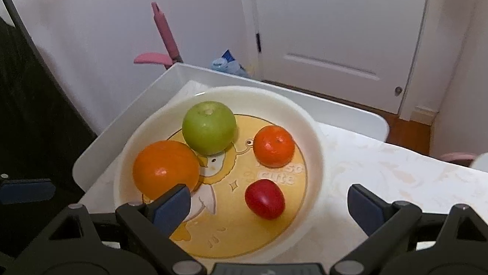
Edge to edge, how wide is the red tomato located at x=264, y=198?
35 mm

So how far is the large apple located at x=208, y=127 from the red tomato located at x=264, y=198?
83 mm

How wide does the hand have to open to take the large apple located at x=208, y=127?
52 mm

